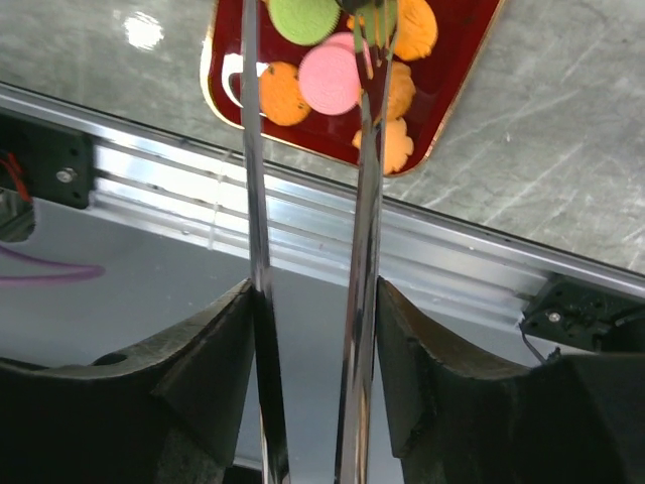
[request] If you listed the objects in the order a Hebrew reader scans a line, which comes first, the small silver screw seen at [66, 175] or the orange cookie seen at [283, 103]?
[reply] the orange cookie
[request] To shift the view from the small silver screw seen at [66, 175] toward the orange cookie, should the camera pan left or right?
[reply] right
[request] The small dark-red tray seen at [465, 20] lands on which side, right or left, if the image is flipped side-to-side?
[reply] left
